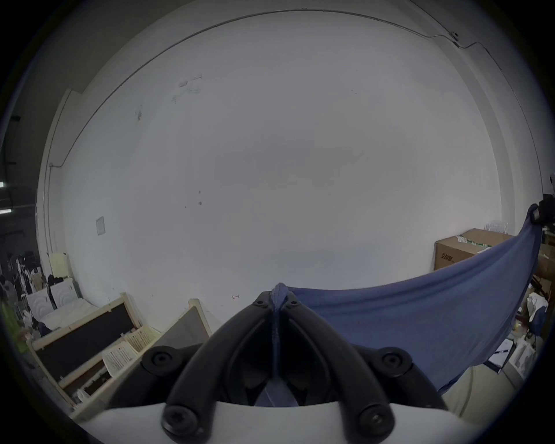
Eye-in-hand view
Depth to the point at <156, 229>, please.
Approx. 89.9 cm.
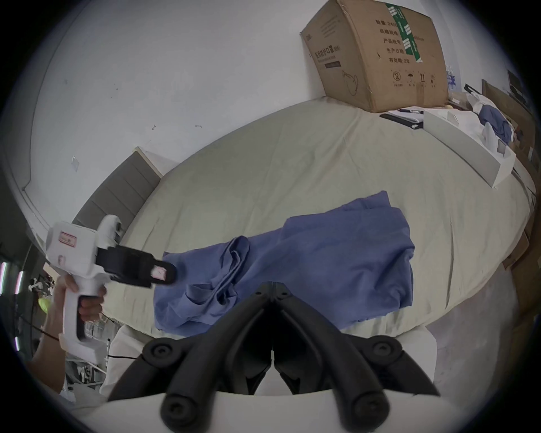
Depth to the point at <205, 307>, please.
Approx. 18.6 cm.
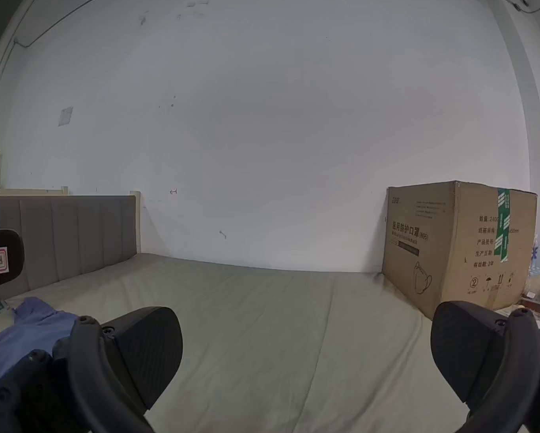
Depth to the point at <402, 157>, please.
Approx. 111.1 cm.
